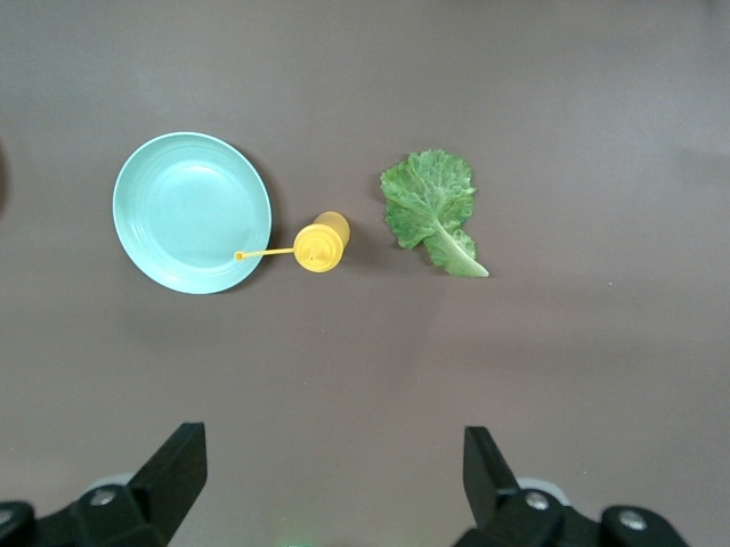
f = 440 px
**Ignore everything else; how wide is the mint-green plate, in cm? Format: JSON**
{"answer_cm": 19.6}

**What's the as-the-crow-flies distance from the green lettuce leaf located at [429, 190] to the mint-green plate located at [191, 204], in cm? Format: JSON**
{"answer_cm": 30.0}

